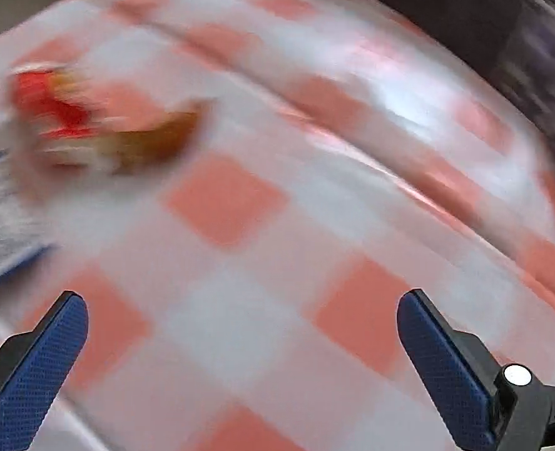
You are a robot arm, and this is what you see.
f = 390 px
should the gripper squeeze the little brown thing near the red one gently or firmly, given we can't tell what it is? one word Gently
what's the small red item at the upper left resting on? a checked cloth
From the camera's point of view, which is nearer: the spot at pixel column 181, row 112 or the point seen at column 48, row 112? The point seen at column 48, row 112
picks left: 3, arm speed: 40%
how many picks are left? There are 3 picks left.
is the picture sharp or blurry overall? blurry overall
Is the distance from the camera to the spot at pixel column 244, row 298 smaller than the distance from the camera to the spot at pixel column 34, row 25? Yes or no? Yes
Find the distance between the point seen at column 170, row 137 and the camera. Around 23.7 centimeters
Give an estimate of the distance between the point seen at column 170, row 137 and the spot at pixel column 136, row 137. Around 2.2 centimeters
